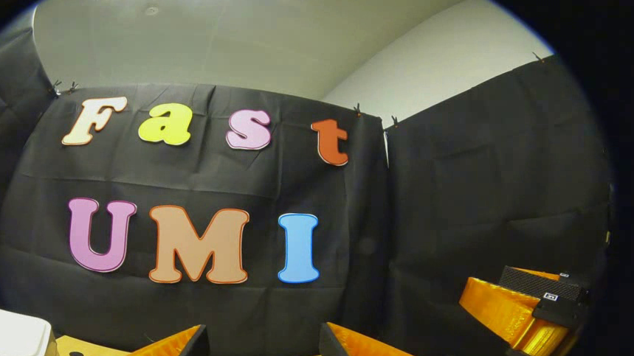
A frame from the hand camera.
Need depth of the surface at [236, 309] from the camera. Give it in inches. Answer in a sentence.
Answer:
The distance between the lens and the surface at [236, 309] is 25.6 in.
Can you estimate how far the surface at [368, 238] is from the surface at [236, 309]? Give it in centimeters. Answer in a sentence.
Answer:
The Euclidean distance from the surface at [236, 309] to the surface at [368, 238] measures 58.2 cm.
